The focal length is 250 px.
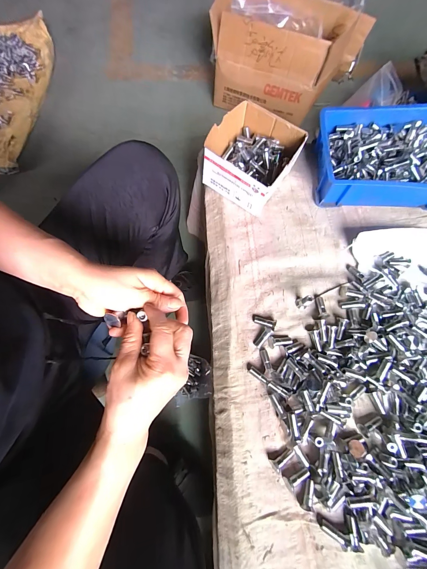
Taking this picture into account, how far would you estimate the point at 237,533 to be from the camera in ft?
1.10

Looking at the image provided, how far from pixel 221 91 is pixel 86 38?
0.75 meters

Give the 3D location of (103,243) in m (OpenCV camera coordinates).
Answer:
(-0.170, -0.063, 0.392)

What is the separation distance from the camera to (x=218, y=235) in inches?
18.44

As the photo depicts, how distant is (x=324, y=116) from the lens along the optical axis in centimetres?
48.1

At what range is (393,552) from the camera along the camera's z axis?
1.048 ft

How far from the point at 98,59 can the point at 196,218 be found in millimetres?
1061

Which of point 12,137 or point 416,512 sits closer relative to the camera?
point 416,512

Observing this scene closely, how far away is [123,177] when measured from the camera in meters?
0.37

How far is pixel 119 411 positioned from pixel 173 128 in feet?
3.49

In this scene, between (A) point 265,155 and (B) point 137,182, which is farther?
(A) point 265,155

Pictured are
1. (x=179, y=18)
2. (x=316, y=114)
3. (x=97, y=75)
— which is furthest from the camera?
(x=179, y=18)

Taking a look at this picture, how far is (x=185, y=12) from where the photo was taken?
1222 millimetres

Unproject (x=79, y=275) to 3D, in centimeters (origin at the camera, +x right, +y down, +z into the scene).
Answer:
(-13.2, -0.8, 24.9)

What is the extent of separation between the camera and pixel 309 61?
79.0 cm

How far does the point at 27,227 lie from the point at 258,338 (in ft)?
1.09

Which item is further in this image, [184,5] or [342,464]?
[184,5]

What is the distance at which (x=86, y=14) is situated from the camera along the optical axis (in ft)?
4.24

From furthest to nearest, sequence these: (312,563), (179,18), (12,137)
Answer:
(179,18), (12,137), (312,563)

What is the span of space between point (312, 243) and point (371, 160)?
189 mm

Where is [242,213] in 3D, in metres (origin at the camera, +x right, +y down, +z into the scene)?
(0.056, -0.135, 0.480)

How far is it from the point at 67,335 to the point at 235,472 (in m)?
0.31

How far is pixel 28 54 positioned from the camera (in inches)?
40.95
